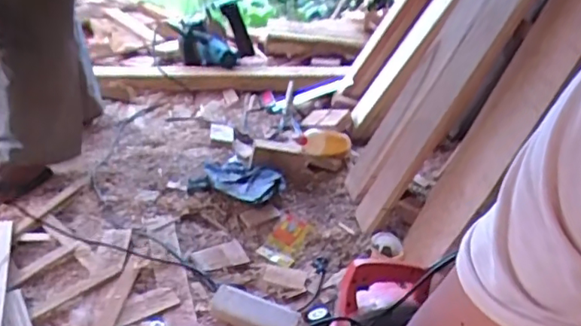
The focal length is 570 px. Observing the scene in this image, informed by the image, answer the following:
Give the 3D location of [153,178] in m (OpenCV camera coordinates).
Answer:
(-0.340, 0.037, 1.418)

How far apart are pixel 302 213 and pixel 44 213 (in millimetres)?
577

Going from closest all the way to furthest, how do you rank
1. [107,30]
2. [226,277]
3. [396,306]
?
[396,306]
[226,277]
[107,30]

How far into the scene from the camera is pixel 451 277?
0.426m

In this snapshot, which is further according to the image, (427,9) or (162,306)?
(427,9)

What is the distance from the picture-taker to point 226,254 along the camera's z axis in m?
1.191

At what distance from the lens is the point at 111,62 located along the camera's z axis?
1.938m

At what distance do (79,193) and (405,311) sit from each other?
2.632 ft

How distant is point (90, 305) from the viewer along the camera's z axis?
105.3cm

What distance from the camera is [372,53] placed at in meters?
1.714

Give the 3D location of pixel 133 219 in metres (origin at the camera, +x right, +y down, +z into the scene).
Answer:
(-0.348, 0.125, 1.266)

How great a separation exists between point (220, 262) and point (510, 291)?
34.61 inches

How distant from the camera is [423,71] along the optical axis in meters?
1.229

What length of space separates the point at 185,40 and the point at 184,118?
46.3 cm

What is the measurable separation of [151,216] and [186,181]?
169 millimetres

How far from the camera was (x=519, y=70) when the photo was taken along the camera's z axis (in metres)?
1.005

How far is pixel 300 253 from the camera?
1228mm

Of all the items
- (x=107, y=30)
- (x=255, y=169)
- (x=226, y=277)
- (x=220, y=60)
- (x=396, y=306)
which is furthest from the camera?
(x=107, y=30)

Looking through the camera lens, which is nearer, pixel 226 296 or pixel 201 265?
pixel 226 296

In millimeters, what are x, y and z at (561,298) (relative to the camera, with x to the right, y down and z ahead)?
(153, 77, 322)

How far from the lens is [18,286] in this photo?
3.459ft

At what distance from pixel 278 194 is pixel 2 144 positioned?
2.156 ft

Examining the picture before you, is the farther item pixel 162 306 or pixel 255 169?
pixel 255 169
